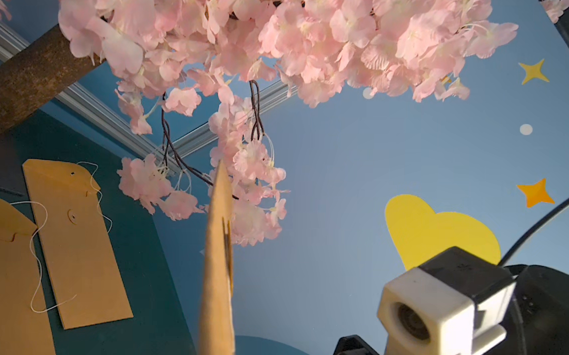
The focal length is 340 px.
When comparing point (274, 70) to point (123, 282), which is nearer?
point (274, 70)

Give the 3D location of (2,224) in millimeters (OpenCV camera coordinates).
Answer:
(-321, 47, 320)

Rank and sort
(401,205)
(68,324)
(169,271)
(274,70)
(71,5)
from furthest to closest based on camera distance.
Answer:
(401,205) → (169,271) → (68,324) → (274,70) → (71,5)

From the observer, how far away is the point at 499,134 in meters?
0.821

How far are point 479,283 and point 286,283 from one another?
669mm

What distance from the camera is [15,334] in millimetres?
287

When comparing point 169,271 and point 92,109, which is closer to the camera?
point 92,109

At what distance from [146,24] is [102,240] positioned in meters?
0.448

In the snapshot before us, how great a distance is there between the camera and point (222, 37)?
0.326 meters

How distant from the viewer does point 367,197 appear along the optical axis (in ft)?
2.681

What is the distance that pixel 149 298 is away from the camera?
0.599 metres

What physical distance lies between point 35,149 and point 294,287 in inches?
23.37

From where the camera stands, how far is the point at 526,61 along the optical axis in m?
0.847

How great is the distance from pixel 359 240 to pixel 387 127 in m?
0.244

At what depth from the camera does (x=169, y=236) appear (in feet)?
2.577

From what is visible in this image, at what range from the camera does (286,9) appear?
0.932 ft

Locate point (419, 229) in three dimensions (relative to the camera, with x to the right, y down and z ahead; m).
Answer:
(0.275, 0.113, 0.792)

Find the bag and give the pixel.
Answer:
(218, 304)
